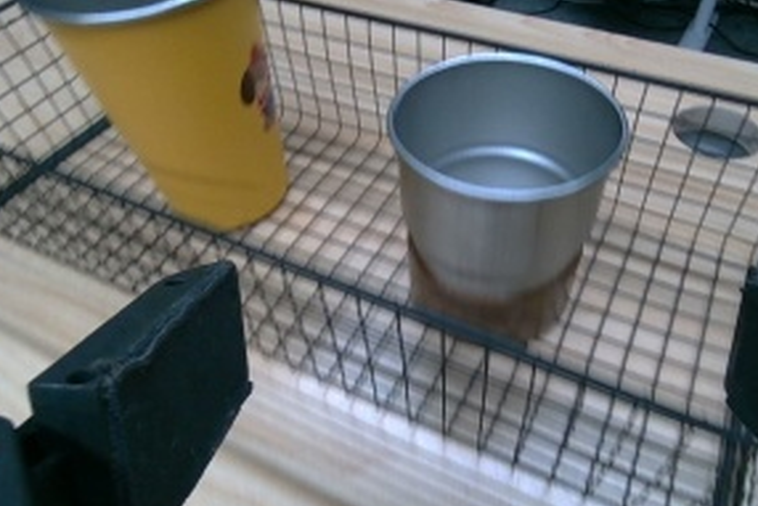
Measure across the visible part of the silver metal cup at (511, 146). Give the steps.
Real span ≈ 9.0 cm
Edge pixels: (496, 54), (534, 287)
Span in the image = √((534 - 496)² + (287 - 54)²) = 236 px
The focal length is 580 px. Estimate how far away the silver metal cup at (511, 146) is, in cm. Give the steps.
Distance from the camera = focal length · real span / span in the image = 580 · 9.0 / 236 = 22.1 cm
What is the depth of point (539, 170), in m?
0.23
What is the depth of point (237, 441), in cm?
21.1
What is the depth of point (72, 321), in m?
0.25
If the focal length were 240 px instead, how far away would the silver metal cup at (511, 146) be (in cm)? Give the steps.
Distance from the camera = focal length · real span / span in the image = 240 · 9.0 / 236 = 9.2 cm
